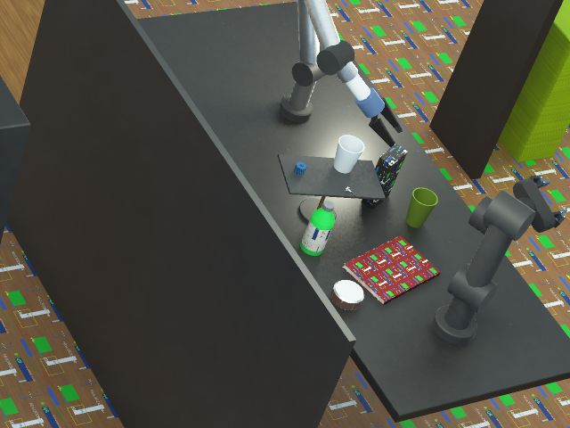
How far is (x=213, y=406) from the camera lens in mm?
5018

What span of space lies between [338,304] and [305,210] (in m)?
0.356

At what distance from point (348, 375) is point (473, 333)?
0.887m

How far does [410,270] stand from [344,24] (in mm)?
2213

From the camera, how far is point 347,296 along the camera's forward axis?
198.26 inches

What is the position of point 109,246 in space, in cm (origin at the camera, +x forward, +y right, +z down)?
(538.2, -48.9, 9.1)

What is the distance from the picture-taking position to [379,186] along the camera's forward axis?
17.177ft

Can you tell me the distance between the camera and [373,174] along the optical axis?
526.8 cm

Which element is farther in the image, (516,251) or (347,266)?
(516,251)

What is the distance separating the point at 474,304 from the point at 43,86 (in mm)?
1472

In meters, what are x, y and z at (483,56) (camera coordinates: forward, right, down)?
(6.603, 0.680, -0.539)

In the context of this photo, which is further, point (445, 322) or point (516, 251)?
point (516, 251)

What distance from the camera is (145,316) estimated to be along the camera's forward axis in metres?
5.264

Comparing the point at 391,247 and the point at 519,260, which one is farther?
the point at 519,260

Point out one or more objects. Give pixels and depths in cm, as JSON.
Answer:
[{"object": "box", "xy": [387, 172], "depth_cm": 528.8}, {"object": "cup", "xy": [420, 207], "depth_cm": 531.3}]

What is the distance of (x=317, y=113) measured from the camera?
562.9 centimetres

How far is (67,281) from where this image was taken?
5650mm

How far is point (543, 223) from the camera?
5.116 m
